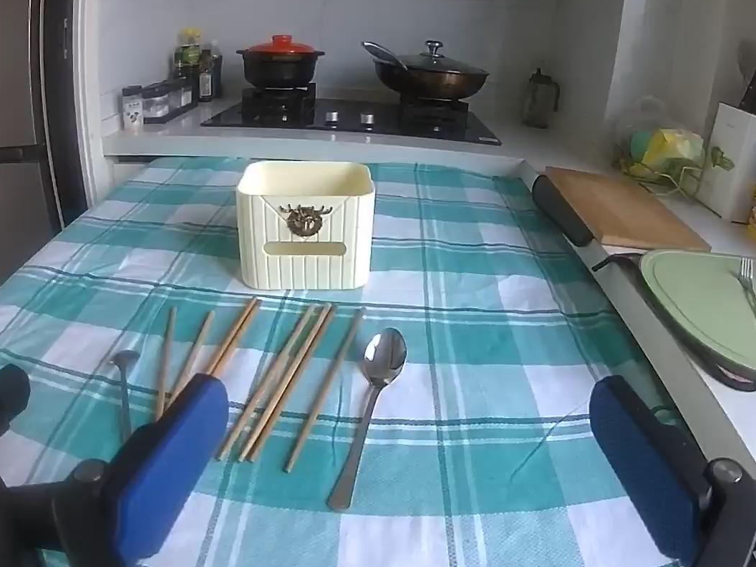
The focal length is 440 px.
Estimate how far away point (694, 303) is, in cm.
43.9
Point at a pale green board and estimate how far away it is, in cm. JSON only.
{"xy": [698, 288], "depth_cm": 47.0}
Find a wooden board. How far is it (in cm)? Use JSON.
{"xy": [622, 214], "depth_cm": 65.3}
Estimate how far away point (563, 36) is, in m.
1.232
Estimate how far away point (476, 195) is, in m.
0.869
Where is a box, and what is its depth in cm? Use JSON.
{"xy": [304, 214], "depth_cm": 47.8}
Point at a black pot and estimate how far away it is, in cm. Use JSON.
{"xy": [280, 62], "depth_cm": 105.2}
